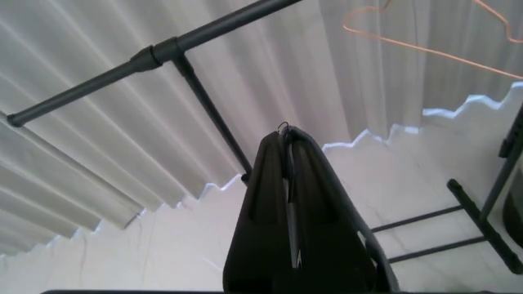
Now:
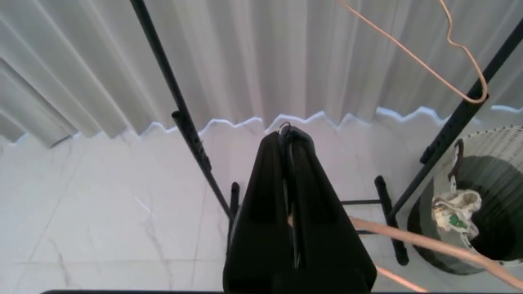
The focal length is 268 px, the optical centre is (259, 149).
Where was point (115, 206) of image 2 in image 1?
[193, 272]
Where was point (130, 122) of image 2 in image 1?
[186, 188]
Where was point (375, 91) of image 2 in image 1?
[416, 96]
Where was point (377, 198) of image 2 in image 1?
[458, 203]
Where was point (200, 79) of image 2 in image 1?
[242, 132]
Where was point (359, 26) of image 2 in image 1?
[382, 42]
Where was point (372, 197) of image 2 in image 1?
[451, 204]
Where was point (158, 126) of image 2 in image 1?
[212, 187]
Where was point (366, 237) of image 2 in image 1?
[461, 250]
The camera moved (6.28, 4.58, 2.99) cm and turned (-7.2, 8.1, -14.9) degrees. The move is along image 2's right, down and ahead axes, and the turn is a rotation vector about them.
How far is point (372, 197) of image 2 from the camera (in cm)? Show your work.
Match in image 1: (451, 204)
Lens distortion: small
Corrected for the turn = (451, 204) rotated by (7.2, -8.1, 14.9) degrees = (381, 205)
Shift in x = 381 - 372 = 9 px, too small to triangulate
Estimated depth ≈ 126.9 cm
